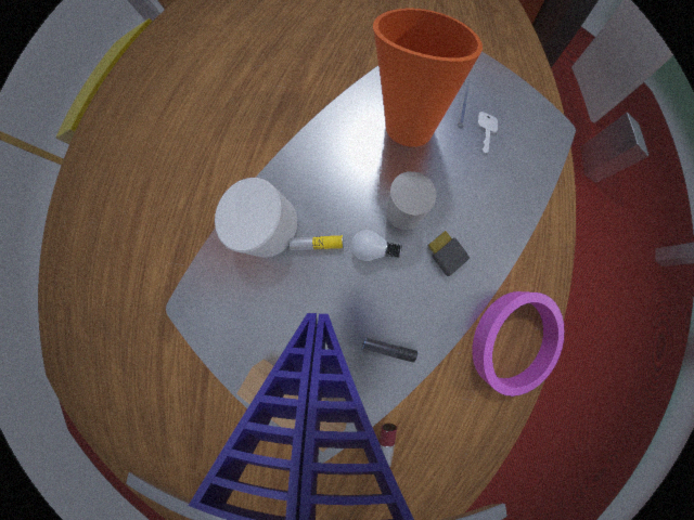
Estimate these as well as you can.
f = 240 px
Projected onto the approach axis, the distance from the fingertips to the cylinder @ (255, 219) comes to 8.0 centimeters.
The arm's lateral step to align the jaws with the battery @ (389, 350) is 4.6 centimeters to the right.
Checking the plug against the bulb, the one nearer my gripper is the bulb.
